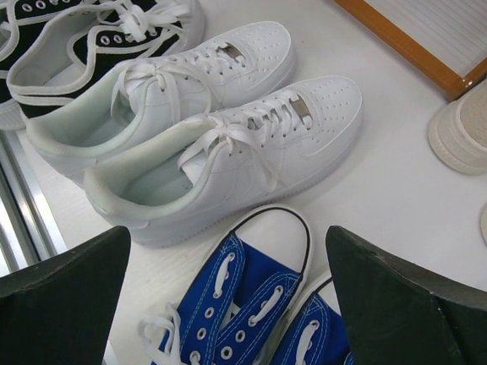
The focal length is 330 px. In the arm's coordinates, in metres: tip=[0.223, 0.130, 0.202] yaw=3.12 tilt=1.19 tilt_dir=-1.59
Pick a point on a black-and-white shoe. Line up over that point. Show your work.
Black-and-white shoe: at (159, 19)
Going straight down, the gripper lands at: (229, 267)
Gap right in the picture: about -0.078 m
Gap up in the picture: about 0.255 m
Picture right, in the arm's axes = (cos(yaw), sin(yaw)) = (cos(3.12), sin(3.12)) = (-1.000, 0.022)
Picture up, in the arm's axes = (-sin(yaw), cos(yaw)) = (-0.022, -1.000)
Move = gap right * picture right + gap up * picture up = -0.078 * (-1.000, 0.022) + 0.255 * (-0.022, -1.000) = (0.072, -0.257) m
New position = tip + move = (0.223, 0.130) + (0.072, -0.257) = (0.295, -0.127) m
Length of the move = sqrt(0.072^2 + (-0.257)^2) = 0.267 m
Lined up already (within 0.02 m)? 0.267 >= 0.02, so no
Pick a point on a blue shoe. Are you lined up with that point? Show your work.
Blue shoe: at (313, 359)
Going straight down, the gripper lands at: (229, 267)
Gap right in the picture: about 0.066 m
Gap up in the picture: about -0.071 m
Picture right, in the arm's axes = (cos(yaw), sin(yaw)) = (cos(3.12), sin(3.12)) = (-1.000, 0.022)
Picture up, in the arm's axes = (-sin(yaw), cos(yaw)) = (-0.022, -1.000)
Move = gap right * picture right + gap up * picture up = 0.066 * (-1.000, 0.022) + (-0.071) * (-0.022, -1.000) = (-0.064, 0.072) m
New position = tip + move = (0.223, 0.130) + (-0.064, 0.072) = (0.159, 0.202) m
Length of the move = sqrt((-0.064)^2 + 0.072^2) = 0.096 m
Lined up (within 0.02 m)? 0.096 >= 0.02, so no
